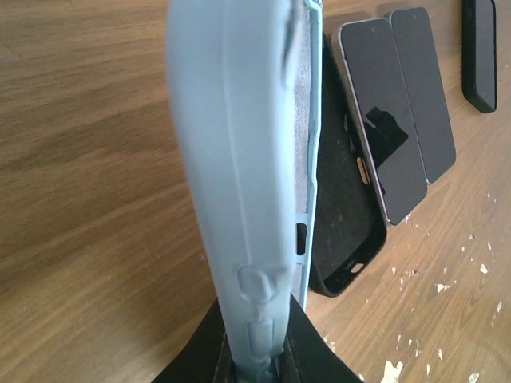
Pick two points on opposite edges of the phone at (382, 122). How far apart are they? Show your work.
Actual size ≈ 14.5 cm
Edges: (358, 21), (405, 217)
Size in the image = √((405 − 358)² + (217 − 21)²) = 202 px
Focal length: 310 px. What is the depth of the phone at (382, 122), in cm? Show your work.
Depth = focal length × actual size ÷ size in the image = 310 × 14.5 ÷ 202 = 22.3 cm
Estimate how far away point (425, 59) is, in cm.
27.0
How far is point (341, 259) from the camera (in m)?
0.197
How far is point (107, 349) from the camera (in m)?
0.117
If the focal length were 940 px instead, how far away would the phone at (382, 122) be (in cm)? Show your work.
Depth = focal length × actual size ÷ size in the image = 940 × 14.5 ÷ 202 = 67.5 cm
